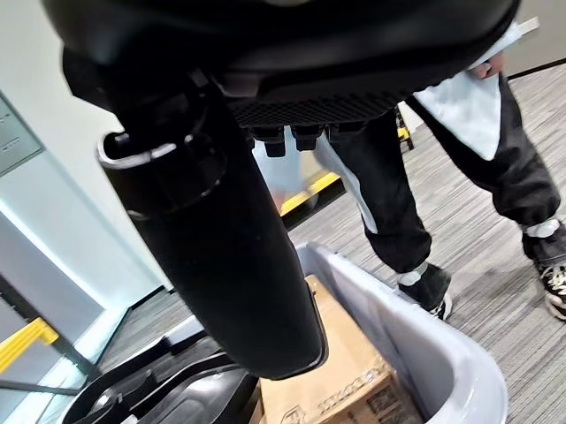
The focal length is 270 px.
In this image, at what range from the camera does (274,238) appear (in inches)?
2.53

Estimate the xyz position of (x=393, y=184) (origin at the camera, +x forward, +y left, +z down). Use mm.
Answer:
(570, -239, -75)

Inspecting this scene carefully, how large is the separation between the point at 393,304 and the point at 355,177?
34.8 centimetres

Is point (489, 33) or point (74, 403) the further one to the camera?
point (74, 403)

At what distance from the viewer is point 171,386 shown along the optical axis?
360 mm

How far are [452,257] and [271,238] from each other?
1.023 metres

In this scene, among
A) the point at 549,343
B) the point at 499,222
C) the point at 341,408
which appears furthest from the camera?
the point at 499,222

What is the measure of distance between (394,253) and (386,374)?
16.69 inches

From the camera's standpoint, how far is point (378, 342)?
0.302 meters

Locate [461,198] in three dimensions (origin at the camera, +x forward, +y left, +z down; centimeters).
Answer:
(117.6, -79.6, -9.1)

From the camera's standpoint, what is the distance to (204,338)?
473mm

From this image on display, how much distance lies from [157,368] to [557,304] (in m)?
0.821

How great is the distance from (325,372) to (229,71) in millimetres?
302

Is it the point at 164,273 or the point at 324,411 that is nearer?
the point at 164,273

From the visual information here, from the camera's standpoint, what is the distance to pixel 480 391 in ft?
0.501

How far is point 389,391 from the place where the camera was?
0.244m

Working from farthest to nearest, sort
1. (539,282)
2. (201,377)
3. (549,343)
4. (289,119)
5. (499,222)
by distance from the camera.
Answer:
(499,222)
(539,282)
(549,343)
(201,377)
(289,119)

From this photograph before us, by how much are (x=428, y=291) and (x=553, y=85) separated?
2.039 m

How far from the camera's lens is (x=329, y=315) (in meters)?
0.348

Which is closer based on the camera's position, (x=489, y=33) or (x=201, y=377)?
(x=489, y=33)

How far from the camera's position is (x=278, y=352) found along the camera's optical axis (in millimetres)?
76

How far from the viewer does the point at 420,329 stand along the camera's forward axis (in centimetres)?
20.4

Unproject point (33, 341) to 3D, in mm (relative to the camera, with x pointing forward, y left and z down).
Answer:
(783, 748, 370)
